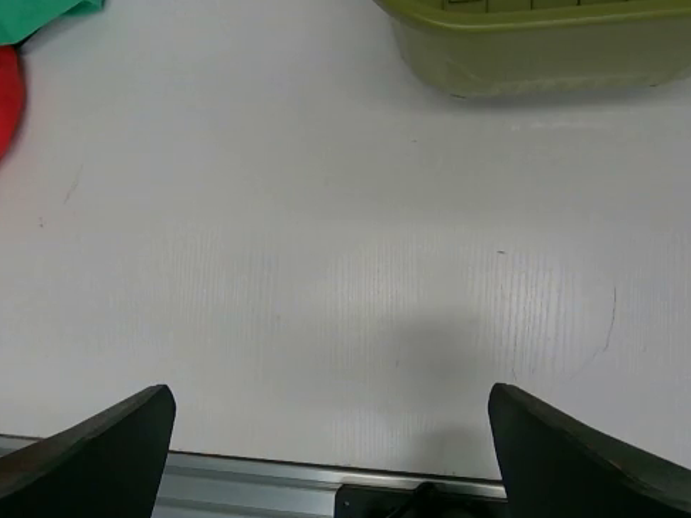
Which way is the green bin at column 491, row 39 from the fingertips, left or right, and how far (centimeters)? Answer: About 8.6 cm to the right.
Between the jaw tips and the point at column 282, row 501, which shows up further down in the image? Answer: In the image, the point at column 282, row 501 appears further down.
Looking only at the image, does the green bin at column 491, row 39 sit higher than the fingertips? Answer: Yes.
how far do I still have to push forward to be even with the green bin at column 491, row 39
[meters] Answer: Still 0.228 m.
